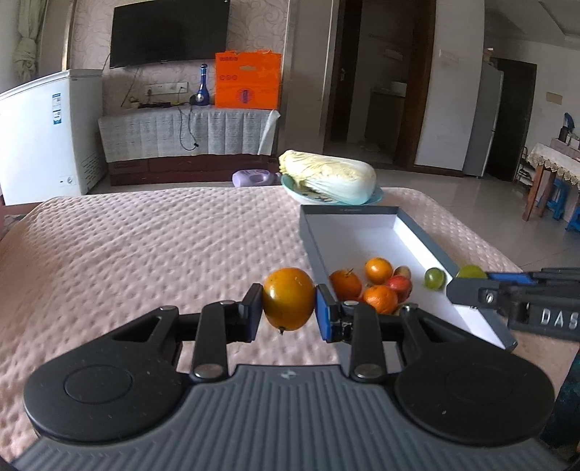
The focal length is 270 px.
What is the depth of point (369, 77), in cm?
309.1
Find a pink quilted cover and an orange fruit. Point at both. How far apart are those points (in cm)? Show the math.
Pink quilted cover: pixel (85, 265), depth: about 28.9 cm
Orange fruit: pixel (377, 269), depth: about 30.8 cm
Gap across the image: about 38.2 cm
Depth gap = 30.8 - 28.9 = 1.9 cm
Straight-line distance = sqrt(gap across the image^2 + depth gap^2) = sqrt(38.2^2 + 1.9^2) = 38.2 cm
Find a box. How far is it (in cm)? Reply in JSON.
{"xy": [339, 236], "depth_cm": 40.9}
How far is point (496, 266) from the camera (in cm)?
36.3
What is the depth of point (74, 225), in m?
0.364
